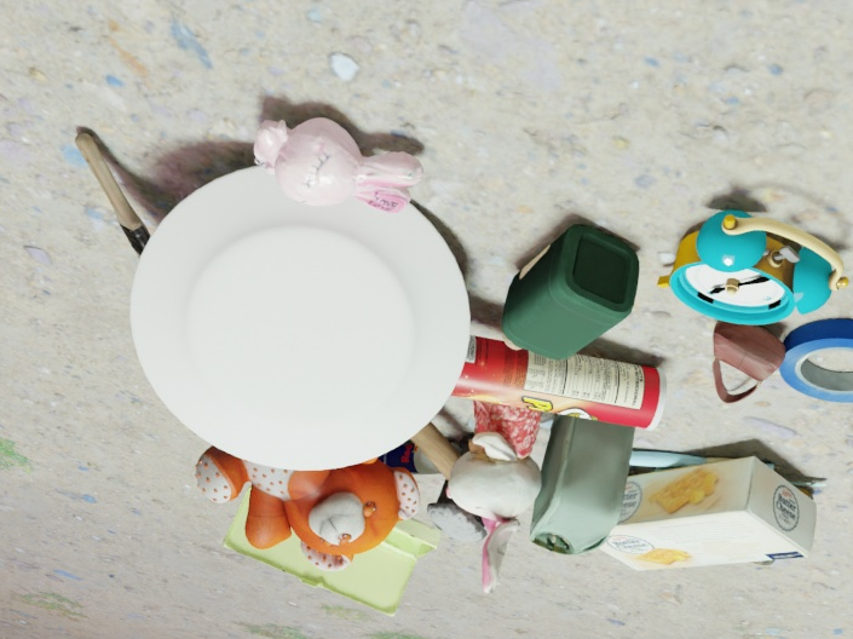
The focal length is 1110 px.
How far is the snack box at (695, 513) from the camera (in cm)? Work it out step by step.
Opposite edges: (602, 543), (815, 528)
Real size across the line of sight ~ 20.2 cm
Size in the image = sqrt((815 - 602)**2 + (543 - 528)**2) = 214 px
Depth = focal length * real size / size in the image = 1110 * 20.2 / 214 = 104.8 cm
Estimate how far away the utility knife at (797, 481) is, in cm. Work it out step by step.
Opposite edges: (632, 469), (826, 482)
Real size across the line of sight ~ 18.2 cm
Size in the image = sqrt((826 - 632)**2 + (482 - 469)**2) = 194 px
Depth = focal length * real size / size in the image = 1110 * 18.2 / 194 = 104.1 cm
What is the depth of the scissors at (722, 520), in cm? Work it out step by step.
Opposite edges: (604, 542), (815, 528)
Real size across the line of sight ~ 21.5 cm
Size in the image = sqrt((815 - 604)**2 + (542 - 528)**2) = 211 px
Depth = focal length * real size / size in the image = 1110 * 21.5 / 211 = 113.1 cm
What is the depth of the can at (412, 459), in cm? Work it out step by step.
Opposite edges: (379, 457), (439, 472)
Real size across the line of sight ~ 6.4 cm
Size in the image = sqrt((439 - 379)**2 + (472 - 457)**2) = 62 px
Depth = focal length * real size / size in the image = 1110 * 6.4 / 62 = 114.6 cm
